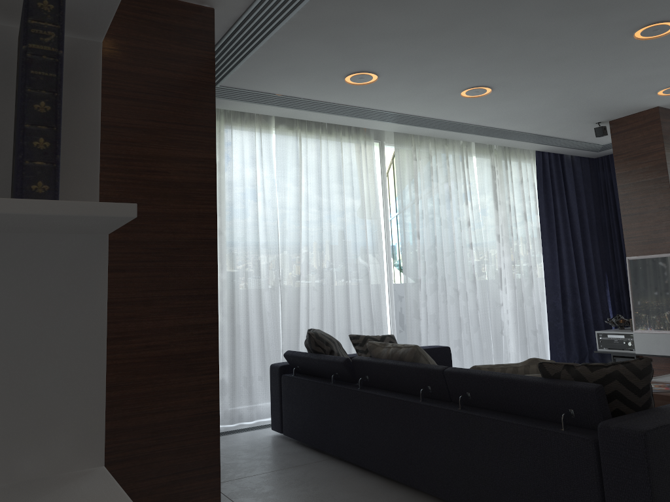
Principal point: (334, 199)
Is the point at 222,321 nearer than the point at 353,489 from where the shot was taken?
No

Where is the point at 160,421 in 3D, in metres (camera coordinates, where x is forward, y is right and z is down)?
(2.66, -0.80, 1.03)

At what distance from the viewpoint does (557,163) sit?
7029 millimetres

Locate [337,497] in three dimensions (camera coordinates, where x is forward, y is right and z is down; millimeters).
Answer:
(2820, 14, 1457)

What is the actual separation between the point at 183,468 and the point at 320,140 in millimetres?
3284

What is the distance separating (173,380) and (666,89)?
449cm

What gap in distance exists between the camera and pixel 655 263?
5.25m

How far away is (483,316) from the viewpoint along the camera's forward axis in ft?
19.8

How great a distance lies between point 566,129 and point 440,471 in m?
4.30

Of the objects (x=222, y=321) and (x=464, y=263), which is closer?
(x=222, y=321)

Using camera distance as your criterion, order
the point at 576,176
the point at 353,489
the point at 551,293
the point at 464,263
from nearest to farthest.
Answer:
the point at 353,489
the point at 464,263
the point at 551,293
the point at 576,176

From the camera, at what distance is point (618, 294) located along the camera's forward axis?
708cm

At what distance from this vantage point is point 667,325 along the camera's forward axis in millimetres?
5111

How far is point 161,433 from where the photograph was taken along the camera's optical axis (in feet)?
8.72

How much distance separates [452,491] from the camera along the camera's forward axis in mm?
2588

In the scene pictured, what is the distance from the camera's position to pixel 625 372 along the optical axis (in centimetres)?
217

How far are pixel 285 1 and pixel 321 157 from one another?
2325 mm

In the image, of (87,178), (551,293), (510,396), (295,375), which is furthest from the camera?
(551,293)

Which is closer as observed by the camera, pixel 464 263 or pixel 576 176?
pixel 464 263

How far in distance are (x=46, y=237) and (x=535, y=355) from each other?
6.28m

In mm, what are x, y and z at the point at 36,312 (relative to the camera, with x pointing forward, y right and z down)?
(831, -430, 163)

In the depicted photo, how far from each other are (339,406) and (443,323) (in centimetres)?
256

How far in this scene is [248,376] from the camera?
183 inches
